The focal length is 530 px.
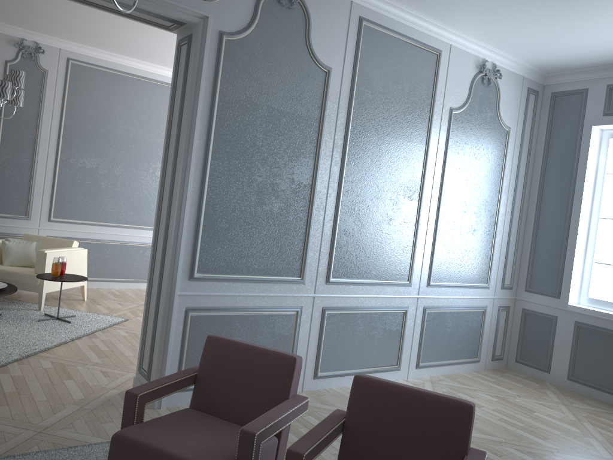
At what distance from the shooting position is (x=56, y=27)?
5.36 meters

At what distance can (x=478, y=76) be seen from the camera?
4.37 m

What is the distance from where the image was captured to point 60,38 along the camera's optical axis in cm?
574

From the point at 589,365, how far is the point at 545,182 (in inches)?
63.5

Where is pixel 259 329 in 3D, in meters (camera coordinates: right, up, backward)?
(-0.30, -0.69, -3.37)

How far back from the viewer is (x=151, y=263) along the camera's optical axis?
318 cm

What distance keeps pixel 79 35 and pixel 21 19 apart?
1.76ft

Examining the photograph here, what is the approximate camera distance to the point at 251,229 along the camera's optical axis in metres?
3.27

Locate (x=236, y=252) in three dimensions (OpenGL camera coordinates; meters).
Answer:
(-0.43, -0.19, -3.22)

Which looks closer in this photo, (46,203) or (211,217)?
(211,217)

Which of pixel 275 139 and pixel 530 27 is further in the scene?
pixel 530 27

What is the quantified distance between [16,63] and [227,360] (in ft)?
16.0

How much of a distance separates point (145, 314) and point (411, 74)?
8.26 ft

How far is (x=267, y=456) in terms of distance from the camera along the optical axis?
202 cm

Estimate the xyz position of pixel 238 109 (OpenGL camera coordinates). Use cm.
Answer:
(-40, 66, -315)

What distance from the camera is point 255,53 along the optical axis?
10.4 ft

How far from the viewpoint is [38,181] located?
5.85m

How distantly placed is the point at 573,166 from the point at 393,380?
2.44 m

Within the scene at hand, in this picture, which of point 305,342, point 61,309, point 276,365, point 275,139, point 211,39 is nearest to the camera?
point 276,365

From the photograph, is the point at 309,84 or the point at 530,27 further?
the point at 530,27

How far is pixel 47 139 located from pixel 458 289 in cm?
461

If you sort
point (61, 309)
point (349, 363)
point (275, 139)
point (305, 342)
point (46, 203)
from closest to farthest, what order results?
1. point (275, 139)
2. point (305, 342)
3. point (349, 363)
4. point (61, 309)
5. point (46, 203)

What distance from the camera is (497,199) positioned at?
4.68 metres
